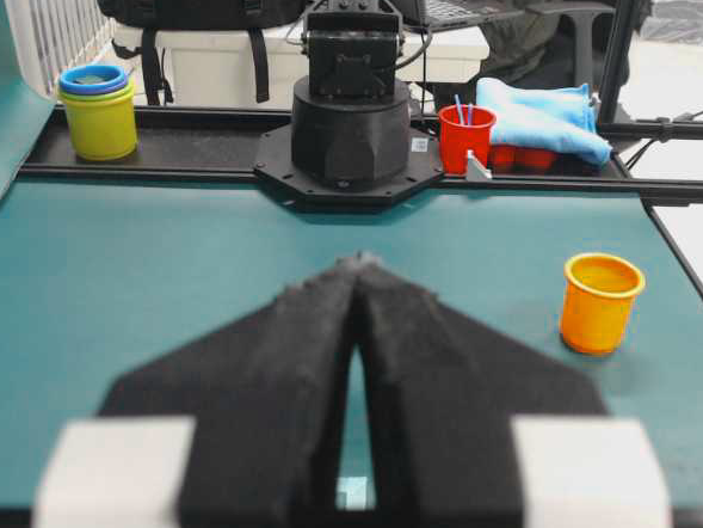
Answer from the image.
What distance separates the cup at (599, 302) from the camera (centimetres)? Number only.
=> 12.8
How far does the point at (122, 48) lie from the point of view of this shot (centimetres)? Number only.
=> 141.8
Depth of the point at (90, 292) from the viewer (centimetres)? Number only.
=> 65.2
